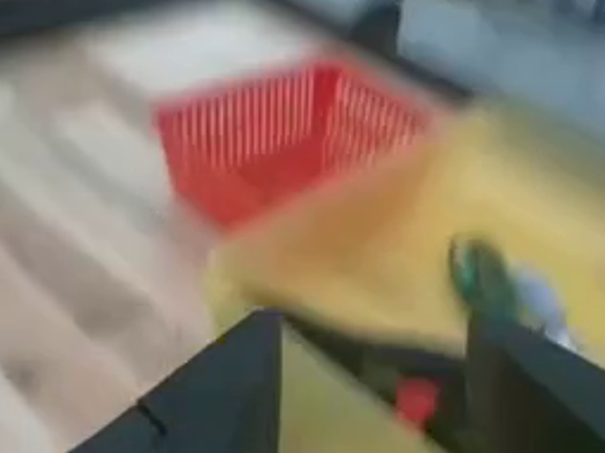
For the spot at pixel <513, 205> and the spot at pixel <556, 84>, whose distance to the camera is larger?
The spot at pixel <556, 84> lies farther out.
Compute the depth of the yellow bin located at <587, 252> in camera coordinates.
Roughly 48.5 centimetres from the viewpoint.
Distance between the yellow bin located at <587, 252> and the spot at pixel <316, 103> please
That's roughly 20.6 centimetres.
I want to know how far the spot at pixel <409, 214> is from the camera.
Estimated at 48.5 centimetres.
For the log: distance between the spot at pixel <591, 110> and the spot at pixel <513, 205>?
223.4 centimetres or so.
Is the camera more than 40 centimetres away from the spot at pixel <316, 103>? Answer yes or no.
Yes
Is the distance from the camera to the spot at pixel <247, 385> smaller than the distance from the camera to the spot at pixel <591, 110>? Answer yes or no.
Yes
